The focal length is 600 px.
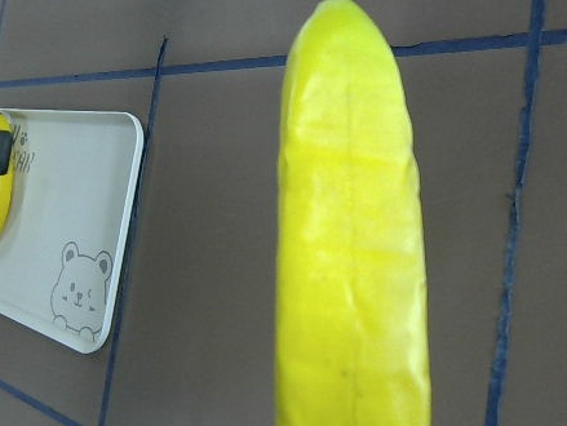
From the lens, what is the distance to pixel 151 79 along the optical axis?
659 millimetres

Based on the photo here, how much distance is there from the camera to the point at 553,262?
0.381m

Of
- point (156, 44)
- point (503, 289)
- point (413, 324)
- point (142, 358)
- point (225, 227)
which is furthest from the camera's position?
point (156, 44)

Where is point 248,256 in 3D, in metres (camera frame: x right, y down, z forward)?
(-0.031, 0.039, 0.542)

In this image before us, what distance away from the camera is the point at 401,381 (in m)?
0.122

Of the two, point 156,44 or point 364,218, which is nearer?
point 364,218

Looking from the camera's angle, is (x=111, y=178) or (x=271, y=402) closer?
(x=271, y=402)

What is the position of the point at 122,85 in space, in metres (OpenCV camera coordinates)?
(-0.188, -0.148, 0.692)

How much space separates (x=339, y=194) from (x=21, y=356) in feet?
2.403

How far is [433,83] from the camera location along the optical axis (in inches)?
17.57

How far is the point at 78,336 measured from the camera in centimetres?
68.4

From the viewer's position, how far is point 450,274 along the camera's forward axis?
0.422 meters

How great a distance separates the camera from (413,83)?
1.497ft

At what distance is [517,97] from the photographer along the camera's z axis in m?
0.406

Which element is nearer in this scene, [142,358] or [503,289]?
[503,289]

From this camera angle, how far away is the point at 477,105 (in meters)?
0.423

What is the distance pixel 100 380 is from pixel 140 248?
5.88 inches

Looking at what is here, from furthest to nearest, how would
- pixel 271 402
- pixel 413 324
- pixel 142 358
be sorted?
pixel 142 358 > pixel 271 402 > pixel 413 324

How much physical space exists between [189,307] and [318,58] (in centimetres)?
47.3

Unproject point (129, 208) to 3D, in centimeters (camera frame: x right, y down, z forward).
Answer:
(-16.6, -0.5, 64.8)

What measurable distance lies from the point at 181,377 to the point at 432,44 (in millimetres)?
376

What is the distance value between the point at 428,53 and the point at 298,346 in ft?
1.231

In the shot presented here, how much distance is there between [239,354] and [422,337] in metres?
0.426
